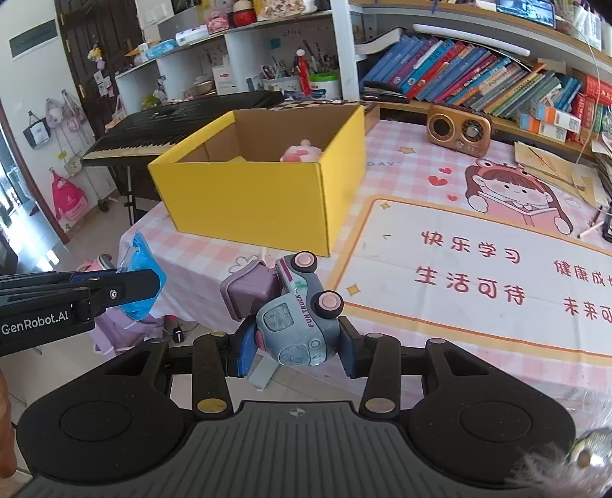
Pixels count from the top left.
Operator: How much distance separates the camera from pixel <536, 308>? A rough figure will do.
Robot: Depth: 23 cm.
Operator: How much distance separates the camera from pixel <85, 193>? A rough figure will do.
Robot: Depth: 203 cm.
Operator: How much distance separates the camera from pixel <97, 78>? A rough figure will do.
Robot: Depth: 145 cm.
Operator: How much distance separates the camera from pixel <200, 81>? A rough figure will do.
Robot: Depth: 102 cm.
